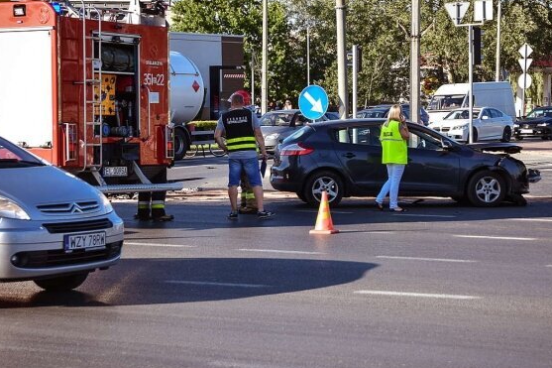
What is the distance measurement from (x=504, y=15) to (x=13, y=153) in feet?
209

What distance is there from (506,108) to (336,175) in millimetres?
37199

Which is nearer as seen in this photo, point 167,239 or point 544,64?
point 167,239

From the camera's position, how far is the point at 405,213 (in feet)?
59.5

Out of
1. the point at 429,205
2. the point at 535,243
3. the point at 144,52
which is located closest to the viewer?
the point at 535,243

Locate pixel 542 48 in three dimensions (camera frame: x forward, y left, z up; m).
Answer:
(71.54, -17.29, 8.81)

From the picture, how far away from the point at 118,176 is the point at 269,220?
243 cm

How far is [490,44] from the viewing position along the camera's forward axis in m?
69.4

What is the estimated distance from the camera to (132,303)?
374 inches

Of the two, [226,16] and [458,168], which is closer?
[458,168]

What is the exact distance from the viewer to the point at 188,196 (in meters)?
21.7

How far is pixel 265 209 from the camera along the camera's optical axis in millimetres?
18864

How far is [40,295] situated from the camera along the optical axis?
9.99m

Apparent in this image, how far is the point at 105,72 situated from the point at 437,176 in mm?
6163

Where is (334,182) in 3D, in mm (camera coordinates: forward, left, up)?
(18908, -1000, 34)

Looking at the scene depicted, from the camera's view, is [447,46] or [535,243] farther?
[447,46]

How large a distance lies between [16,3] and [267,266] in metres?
5.55

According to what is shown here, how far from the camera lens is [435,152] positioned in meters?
18.8

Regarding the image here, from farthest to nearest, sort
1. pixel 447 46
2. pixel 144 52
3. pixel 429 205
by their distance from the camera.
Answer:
pixel 447 46
pixel 429 205
pixel 144 52

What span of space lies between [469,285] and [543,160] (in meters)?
26.1

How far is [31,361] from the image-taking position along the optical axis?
284 inches

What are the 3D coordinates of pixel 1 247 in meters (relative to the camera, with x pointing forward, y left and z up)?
(8.86, 2.19, -0.51)

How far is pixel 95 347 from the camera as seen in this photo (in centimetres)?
764
